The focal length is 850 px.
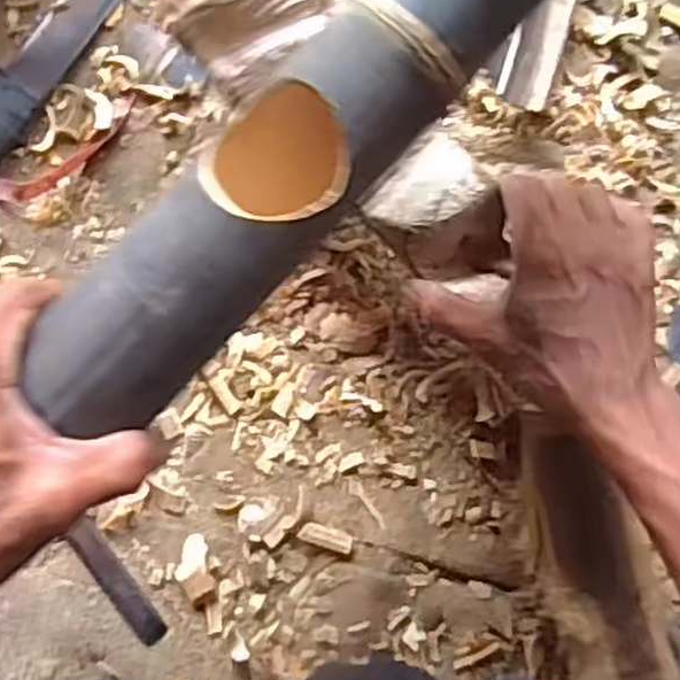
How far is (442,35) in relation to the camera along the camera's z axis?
1.159 feet

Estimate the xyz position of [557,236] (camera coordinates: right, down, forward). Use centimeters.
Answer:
(11.7, -5.7, 46.0)

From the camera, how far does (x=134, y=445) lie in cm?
37.2

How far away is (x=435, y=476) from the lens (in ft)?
1.889

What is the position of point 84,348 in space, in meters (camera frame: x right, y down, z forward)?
(-0.108, 0.003, 0.361)

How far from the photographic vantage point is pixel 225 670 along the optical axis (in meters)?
0.554

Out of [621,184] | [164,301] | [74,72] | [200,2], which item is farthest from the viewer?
[621,184]

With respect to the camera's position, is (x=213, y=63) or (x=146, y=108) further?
(x=146, y=108)

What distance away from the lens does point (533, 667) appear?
57.3 centimetres

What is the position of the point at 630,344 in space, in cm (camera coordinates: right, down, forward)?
(15.2, 0.0, 46.0)

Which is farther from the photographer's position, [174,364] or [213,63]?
[213,63]

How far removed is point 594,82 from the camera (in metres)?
0.587

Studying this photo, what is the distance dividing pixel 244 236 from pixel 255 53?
0.175 metres

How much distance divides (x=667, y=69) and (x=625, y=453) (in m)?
0.307

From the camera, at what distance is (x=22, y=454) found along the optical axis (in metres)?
0.343

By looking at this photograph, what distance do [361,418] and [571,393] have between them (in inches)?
6.22

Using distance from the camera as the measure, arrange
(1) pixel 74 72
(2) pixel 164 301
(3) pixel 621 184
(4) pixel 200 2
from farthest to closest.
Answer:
1. (3) pixel 621 184
2. (1) pixel 74 72
3. (4) pixel 200 2
4. (2) pixel 164 301

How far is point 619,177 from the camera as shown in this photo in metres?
0.589

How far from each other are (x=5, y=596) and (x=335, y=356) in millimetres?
246

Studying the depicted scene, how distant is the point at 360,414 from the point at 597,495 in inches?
5.88

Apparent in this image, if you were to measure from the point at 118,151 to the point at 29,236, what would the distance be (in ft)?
0.257

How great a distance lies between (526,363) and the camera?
18.32 inches
